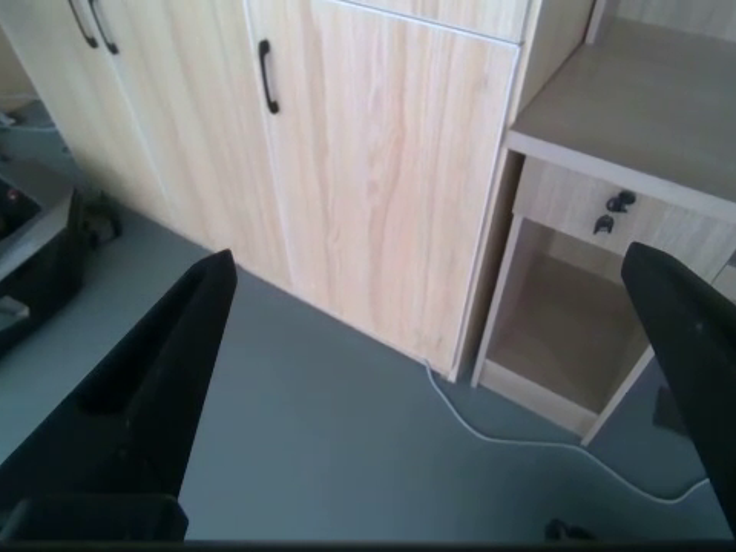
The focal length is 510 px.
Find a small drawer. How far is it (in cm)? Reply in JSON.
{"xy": [561, 198], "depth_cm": 73.5}
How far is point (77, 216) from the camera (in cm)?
126.7
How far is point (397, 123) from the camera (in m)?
0.786
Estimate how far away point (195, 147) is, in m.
1.105
